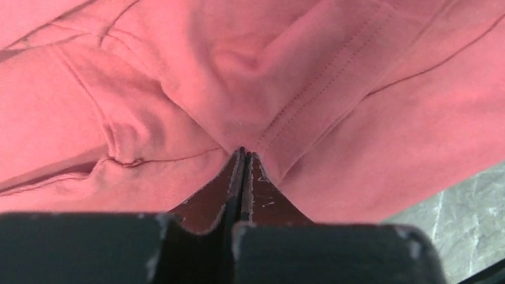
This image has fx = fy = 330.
- Give me the fingertip distance to the cloth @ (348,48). A rough figure will do. Spell it out.
- seven centimetres
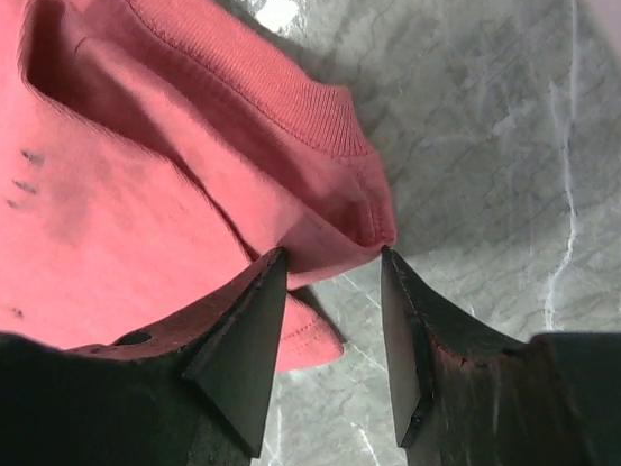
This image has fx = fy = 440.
- Give me the fingertip distance to the red cloth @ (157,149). A rough figure will do. Spell it out.
- six centimetres
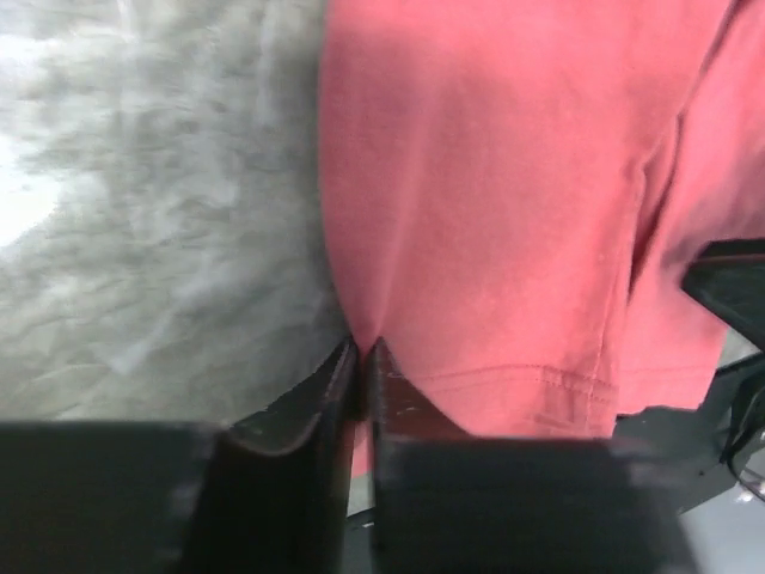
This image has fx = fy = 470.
- Give me the fingertip distance to the cloth @ (532,160). A rough figure will do. Spell it out.
- eight centimetres
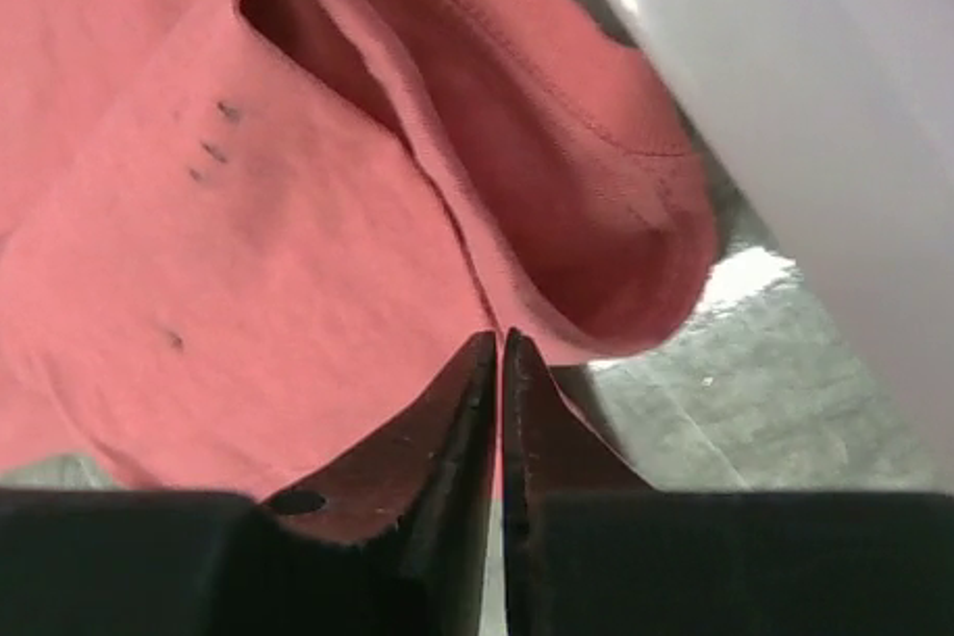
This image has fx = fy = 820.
- Give me the fingertip distance to the red cloth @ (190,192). A rough figure will do. Spell it out.
- nine centimetres
